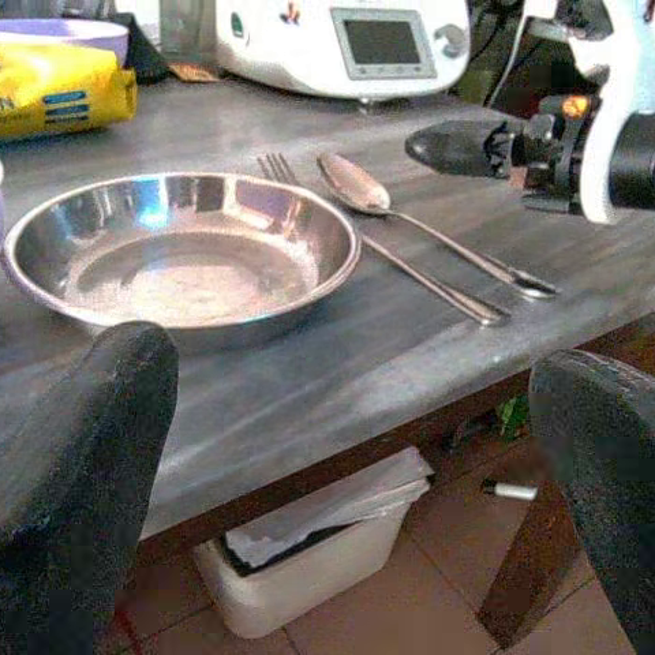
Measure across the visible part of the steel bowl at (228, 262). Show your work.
True span ≈ 15.1 cm
Edge pixels: (3, 262), (356, 262)
Apparent span = 356 − 3 = 353 px
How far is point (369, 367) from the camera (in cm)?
23.5
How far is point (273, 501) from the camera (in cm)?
21.1
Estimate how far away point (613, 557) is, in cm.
7.6
